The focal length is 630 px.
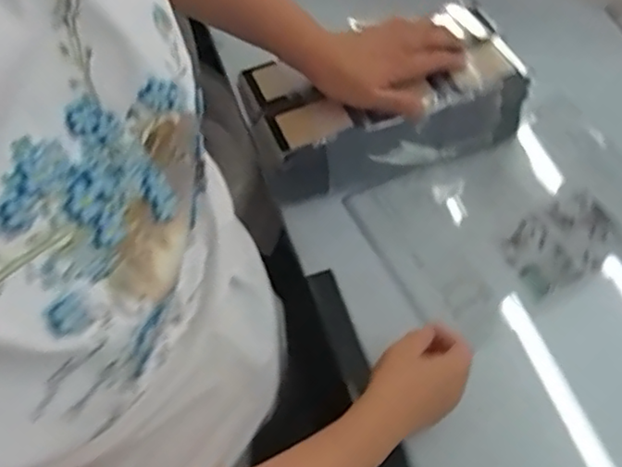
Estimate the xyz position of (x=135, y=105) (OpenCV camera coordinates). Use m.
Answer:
(-0.067, -0.049, 0.258)

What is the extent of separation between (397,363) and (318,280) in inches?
6.75

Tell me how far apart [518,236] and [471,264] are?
6.1 centimetres

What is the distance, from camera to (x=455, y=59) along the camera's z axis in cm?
67.6

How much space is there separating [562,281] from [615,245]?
7.2 cm

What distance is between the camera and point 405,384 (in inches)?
19.17

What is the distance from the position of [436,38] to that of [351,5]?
0.384 m

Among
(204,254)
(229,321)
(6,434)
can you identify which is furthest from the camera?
(229,321)

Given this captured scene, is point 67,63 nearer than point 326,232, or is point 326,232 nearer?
point 67,63

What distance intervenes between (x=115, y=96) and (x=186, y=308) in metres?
0.126

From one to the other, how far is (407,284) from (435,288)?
29mm

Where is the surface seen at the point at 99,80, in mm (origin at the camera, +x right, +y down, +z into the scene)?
(-76, -55, 246)

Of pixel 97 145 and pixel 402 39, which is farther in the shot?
pixel 402 39

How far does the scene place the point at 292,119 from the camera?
0.643 m

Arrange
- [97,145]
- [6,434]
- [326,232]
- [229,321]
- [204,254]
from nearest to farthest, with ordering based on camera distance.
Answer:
[6,434], [97,145], [204,254], [229,321], [326,232]

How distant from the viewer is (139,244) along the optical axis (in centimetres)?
26.6

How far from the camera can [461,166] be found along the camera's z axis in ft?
2.339

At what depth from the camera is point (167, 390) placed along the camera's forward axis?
0.355 metres

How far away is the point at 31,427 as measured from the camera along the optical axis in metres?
0.227

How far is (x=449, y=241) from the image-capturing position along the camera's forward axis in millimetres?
665

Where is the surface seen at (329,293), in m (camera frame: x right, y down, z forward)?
(0.021, 0.061, 0.636)

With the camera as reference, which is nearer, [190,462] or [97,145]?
[97,145]

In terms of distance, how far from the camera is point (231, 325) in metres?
0.395
